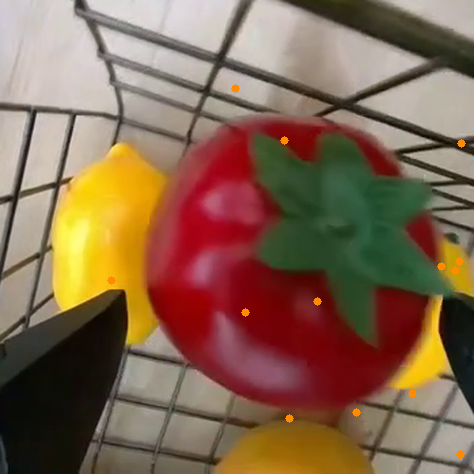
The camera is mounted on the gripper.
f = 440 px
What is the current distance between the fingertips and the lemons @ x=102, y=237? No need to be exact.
63 mm.
